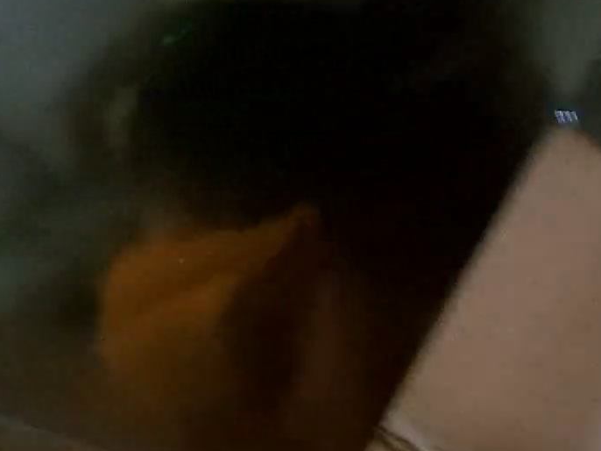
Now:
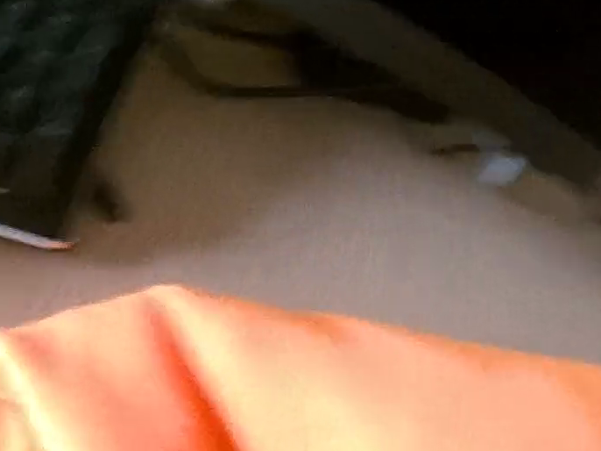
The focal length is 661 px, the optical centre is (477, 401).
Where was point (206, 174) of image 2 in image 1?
out of view
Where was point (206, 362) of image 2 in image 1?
out of view
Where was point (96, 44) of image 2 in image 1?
out of view
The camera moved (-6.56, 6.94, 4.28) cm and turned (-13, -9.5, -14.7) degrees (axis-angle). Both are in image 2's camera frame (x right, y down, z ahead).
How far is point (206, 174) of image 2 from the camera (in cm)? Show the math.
In image 1: out of view, so can't triangulate
Depth by eye ≈ 26.1 cm
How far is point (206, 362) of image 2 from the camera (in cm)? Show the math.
In image 1: out of view, so can't triangulate
Depth by eye ≈ 14.6 cm
